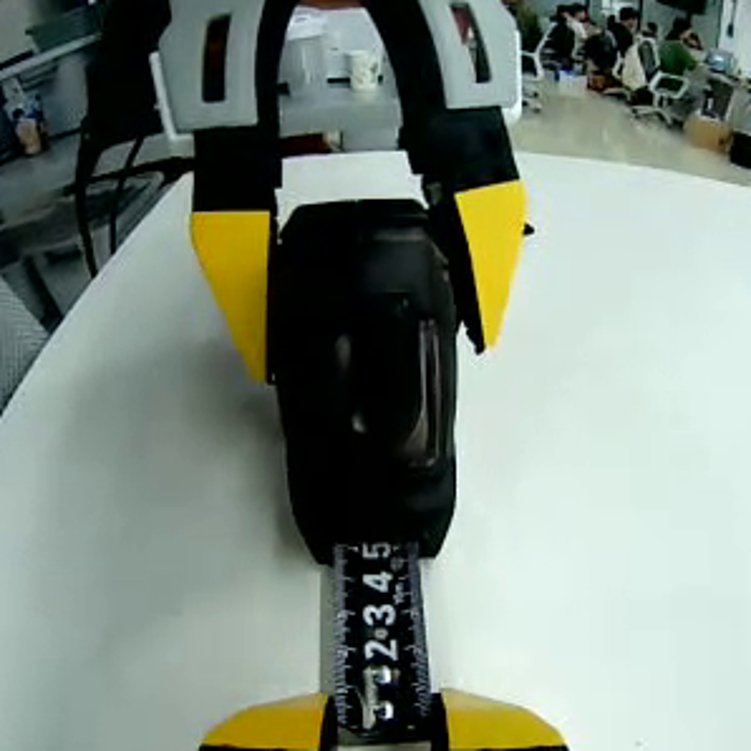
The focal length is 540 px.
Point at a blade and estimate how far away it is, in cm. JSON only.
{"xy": [379, 623], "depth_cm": 12.9}
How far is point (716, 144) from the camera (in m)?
3.065
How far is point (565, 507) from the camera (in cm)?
16.5
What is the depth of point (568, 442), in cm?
18.5
